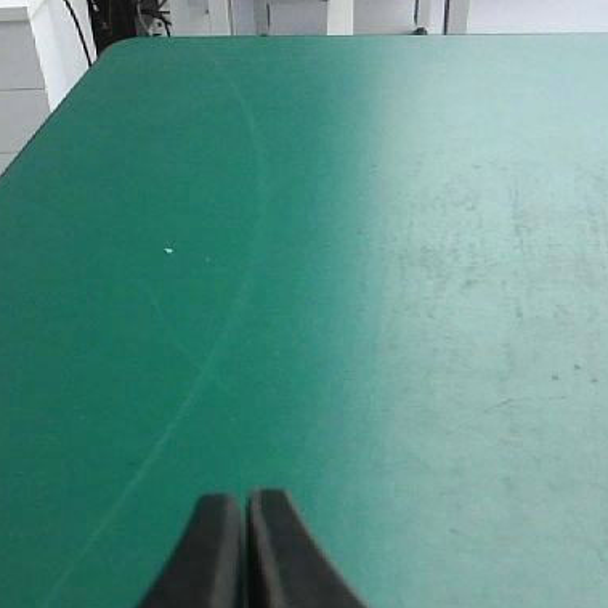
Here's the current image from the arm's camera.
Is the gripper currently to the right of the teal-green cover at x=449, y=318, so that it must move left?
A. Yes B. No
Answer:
B. No
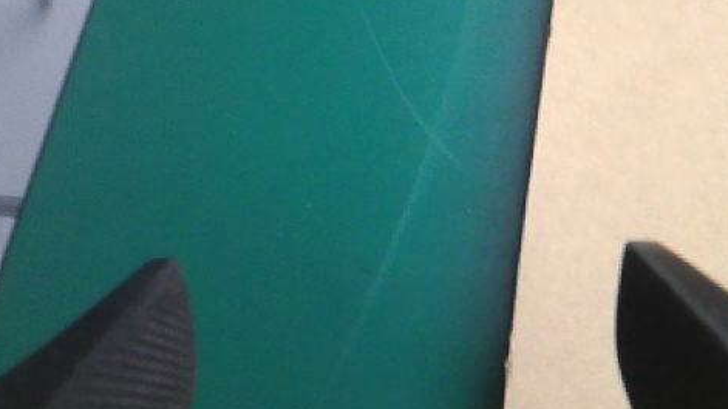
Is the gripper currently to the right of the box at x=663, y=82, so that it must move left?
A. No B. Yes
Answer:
A. No
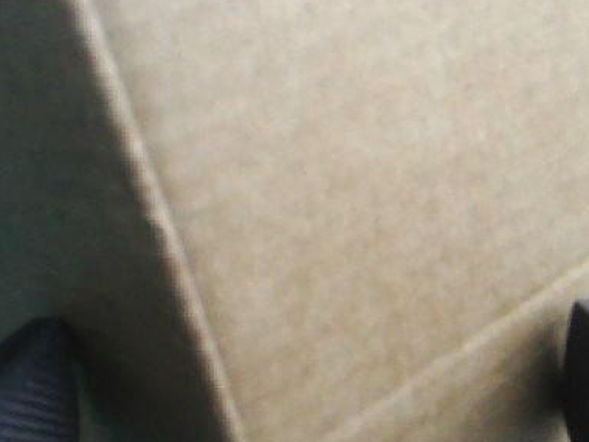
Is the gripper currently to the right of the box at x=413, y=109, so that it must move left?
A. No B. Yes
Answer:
A. No
